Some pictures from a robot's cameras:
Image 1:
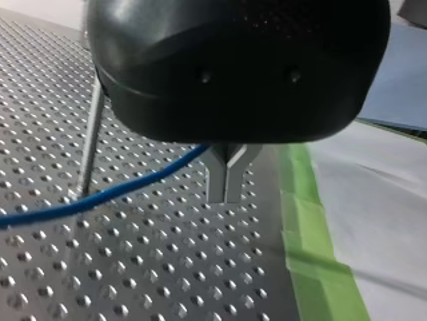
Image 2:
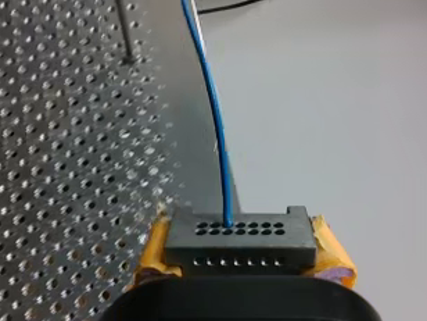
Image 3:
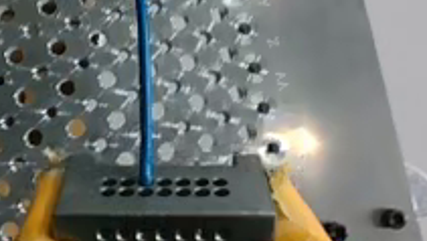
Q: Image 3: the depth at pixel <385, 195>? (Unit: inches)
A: Around 12.1 inches.
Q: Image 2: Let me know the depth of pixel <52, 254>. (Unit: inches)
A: Around 14.4 inches.
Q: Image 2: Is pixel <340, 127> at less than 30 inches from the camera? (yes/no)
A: Yes.
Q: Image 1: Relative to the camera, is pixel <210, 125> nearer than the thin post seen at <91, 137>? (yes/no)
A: Yes.
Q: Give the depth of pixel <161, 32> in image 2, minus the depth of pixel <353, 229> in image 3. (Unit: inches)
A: 5.0 inches.
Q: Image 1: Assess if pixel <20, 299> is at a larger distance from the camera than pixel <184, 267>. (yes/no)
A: No.
